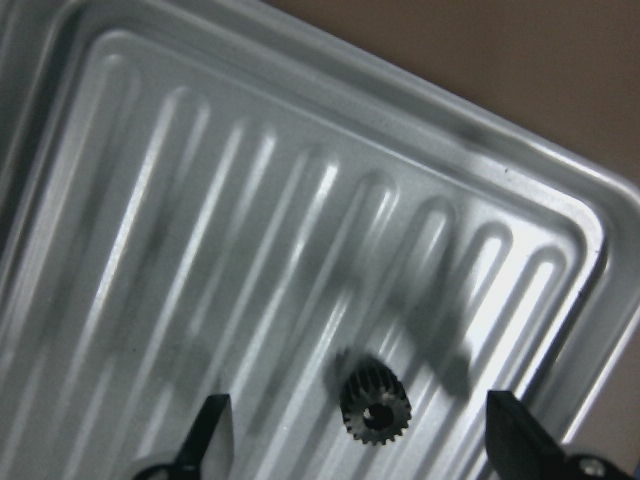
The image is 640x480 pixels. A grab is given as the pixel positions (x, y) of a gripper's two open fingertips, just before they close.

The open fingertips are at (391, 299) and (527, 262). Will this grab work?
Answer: No

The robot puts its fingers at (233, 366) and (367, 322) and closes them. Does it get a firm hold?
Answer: No

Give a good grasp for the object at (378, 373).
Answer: [[308, 418], [437, 377]]

